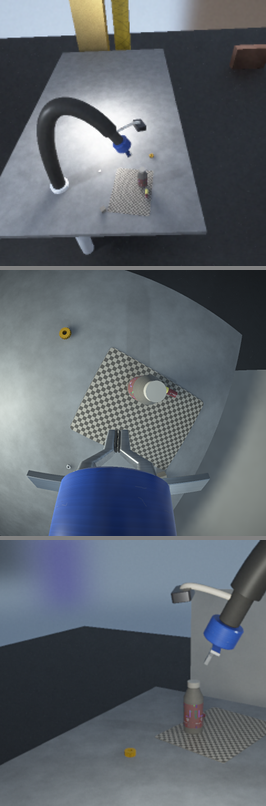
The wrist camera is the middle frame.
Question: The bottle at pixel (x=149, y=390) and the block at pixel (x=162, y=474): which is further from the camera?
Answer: block

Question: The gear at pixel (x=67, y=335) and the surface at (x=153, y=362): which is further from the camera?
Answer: surface at (x=153, y=362)

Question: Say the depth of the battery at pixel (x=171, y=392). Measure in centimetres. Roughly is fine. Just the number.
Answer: 34

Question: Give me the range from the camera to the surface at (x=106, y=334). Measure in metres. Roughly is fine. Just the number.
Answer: 0.31

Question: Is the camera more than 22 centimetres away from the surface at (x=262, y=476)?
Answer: yes

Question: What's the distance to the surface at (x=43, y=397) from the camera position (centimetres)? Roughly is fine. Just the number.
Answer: 31

